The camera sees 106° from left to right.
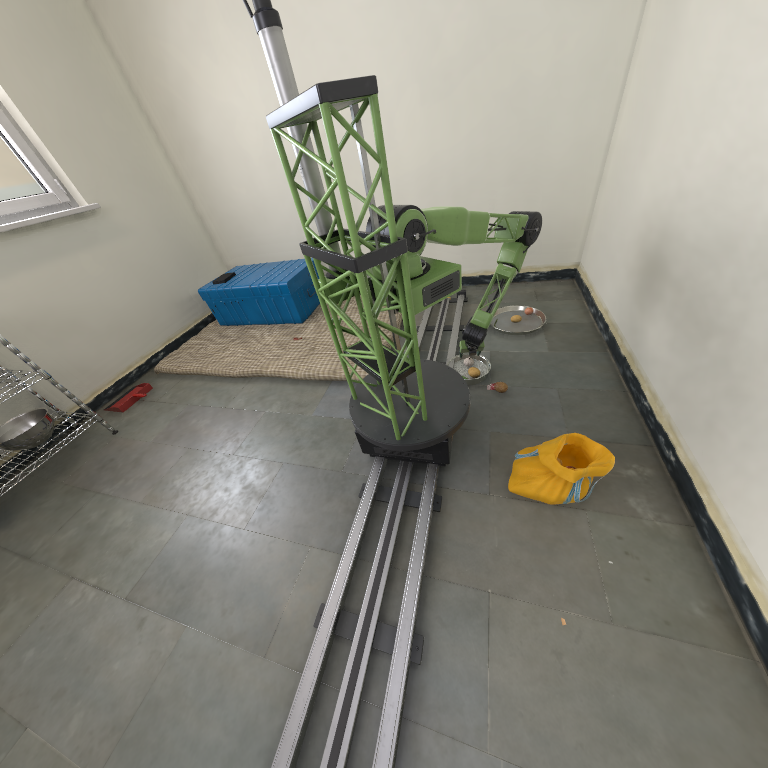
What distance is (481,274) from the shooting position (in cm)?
233.2

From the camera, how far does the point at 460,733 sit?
0.665 meters

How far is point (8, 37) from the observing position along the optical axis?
5.157 ft

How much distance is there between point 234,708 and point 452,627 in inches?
24.34

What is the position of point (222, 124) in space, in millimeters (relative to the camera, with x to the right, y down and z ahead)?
(-1191, -1914, 2117)

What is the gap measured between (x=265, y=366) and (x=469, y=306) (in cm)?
152.1

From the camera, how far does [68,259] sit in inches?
72.30

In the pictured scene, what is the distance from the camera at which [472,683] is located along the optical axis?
0.720 meters

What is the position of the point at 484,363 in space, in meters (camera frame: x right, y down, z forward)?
(0.561, -0.114, 1.602)

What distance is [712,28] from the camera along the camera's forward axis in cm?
92.1

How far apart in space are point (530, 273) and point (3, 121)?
133.08 inches

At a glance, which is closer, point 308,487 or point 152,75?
point 308,487

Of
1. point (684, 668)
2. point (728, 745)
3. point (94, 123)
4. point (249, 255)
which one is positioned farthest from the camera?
point (249, 255)

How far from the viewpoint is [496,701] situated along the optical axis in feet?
2.267

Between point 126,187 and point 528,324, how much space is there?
302.7 cm

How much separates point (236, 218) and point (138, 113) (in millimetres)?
870

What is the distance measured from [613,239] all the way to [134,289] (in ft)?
10.564

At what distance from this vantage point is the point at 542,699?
26.79 inches

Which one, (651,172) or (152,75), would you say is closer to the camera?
(651,172)

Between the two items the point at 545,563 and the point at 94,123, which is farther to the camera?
the point at 94,123

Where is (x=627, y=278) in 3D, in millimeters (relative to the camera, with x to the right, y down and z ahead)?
(1184, -513, 1396)

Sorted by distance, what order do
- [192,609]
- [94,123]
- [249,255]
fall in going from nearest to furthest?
[192,609], [94,123], [249,255]

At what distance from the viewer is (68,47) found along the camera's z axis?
5.888 feet
